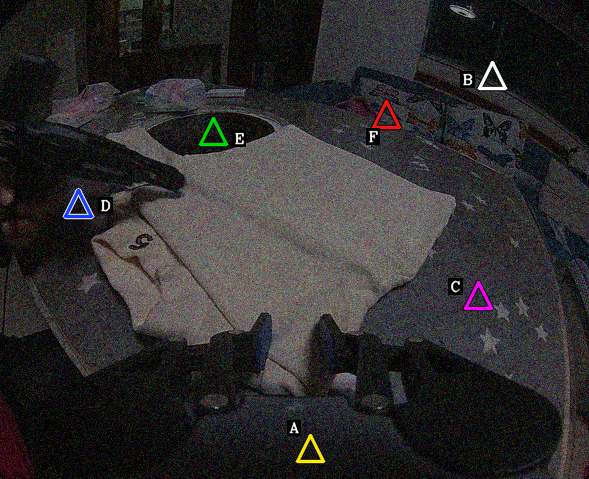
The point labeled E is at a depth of 42.2 cm.
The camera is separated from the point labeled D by 24.7 cm.
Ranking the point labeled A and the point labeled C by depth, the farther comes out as the point labeled C.
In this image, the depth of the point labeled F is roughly 149.4 cm.
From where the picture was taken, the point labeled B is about 158.0 cm away.
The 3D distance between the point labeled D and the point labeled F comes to 171.3 cm.
